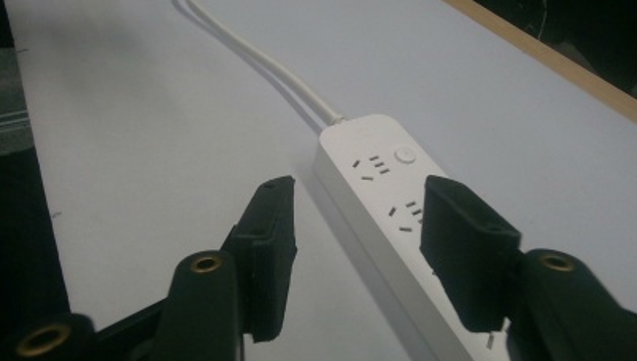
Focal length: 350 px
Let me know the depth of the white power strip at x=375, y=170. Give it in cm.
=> It's 22.8cm away.
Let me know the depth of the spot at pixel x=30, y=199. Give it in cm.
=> It's 22.8cm away.
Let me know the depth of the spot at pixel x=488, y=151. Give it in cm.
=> It's 30.0cm away.
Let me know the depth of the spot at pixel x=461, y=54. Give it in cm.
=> It's 39.9cm away.
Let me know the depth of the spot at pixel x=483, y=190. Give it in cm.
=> It's 27.1cm away.
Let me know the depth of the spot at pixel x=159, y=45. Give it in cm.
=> It's 33.9cm away.
